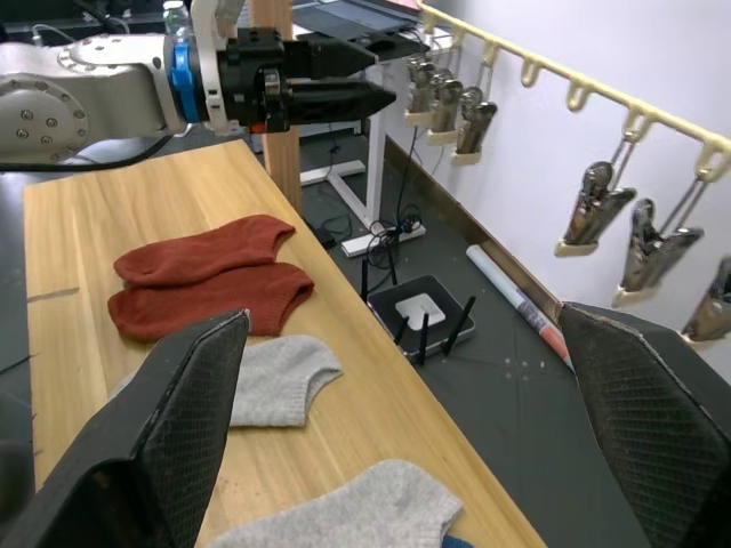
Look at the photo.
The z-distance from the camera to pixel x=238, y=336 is 0.100 m.
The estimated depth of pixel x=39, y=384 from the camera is 0.374 m.
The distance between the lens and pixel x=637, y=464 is 0.076 m.
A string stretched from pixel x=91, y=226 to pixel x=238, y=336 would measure 0.541 m.
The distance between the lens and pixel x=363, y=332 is 0.444 m.
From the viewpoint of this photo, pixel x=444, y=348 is 1.195 m away.
